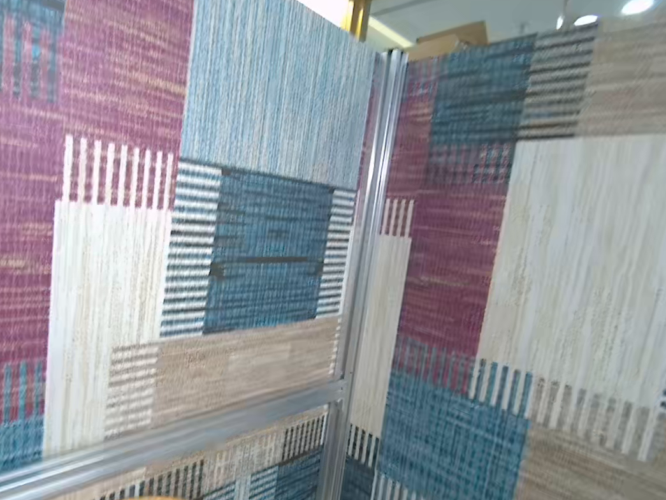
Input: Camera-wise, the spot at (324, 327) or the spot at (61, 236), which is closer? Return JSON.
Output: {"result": "spot at (61, 236)"}
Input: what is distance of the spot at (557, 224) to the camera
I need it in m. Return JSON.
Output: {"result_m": 0.675}
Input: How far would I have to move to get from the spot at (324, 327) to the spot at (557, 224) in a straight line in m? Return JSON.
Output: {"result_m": 0.366}
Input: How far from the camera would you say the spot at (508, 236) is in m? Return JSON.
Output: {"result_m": 0.708}
